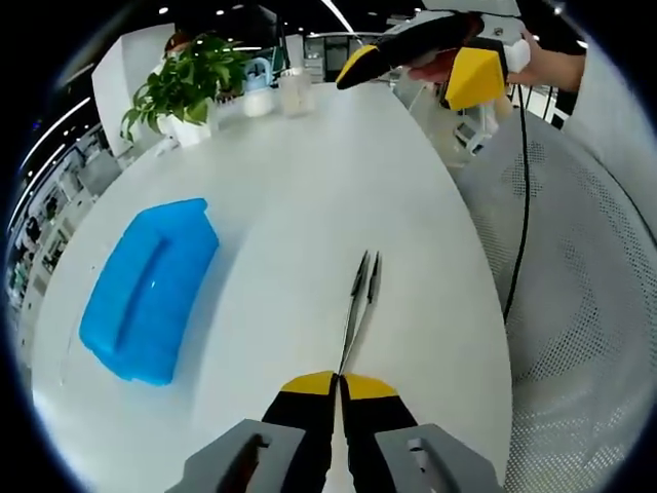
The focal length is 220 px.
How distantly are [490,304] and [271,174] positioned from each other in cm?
31.7

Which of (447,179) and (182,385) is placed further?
(447,179)

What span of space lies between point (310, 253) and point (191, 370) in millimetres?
150

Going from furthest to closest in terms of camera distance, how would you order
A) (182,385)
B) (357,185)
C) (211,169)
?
(211,169) > (357,185) > (182,385)

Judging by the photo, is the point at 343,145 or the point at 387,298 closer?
the point at 387,298

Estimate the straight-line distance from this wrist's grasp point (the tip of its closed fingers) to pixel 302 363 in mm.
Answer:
40

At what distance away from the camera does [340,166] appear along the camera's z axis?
0.953ft

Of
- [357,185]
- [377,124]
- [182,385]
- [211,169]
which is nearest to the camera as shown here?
[182,385]

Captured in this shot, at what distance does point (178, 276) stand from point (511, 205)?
34.5cm

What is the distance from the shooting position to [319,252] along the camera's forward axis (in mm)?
197

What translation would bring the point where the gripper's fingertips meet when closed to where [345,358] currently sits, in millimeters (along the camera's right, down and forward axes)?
(0, 6, 25)

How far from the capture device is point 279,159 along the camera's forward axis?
0.316 m

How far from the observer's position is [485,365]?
13.0 centimetres

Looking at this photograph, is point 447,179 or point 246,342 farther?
point 447,179

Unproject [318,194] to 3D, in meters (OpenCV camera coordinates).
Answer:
(-0.026, -0.086, 0.250)

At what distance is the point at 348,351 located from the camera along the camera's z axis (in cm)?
14.4

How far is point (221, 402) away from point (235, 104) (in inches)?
50.46

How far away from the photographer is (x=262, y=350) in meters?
0.145

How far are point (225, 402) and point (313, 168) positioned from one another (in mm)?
297

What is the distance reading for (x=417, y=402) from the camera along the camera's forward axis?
121 millimetres

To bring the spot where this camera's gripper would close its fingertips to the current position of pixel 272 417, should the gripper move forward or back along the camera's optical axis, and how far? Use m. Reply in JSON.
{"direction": "back", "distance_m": 0.057}

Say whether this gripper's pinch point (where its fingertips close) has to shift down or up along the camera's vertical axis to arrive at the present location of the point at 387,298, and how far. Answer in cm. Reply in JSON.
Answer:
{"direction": "up", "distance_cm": 3.3}

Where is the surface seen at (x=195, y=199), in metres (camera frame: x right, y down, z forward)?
(-0.138, -0.063, 0.166)

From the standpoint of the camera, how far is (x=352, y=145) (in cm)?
33.9

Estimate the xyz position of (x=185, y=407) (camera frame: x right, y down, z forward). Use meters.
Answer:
(-0.123, 0.112, 0.111)

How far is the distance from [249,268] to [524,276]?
272mm

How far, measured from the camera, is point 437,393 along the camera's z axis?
12.3 cm
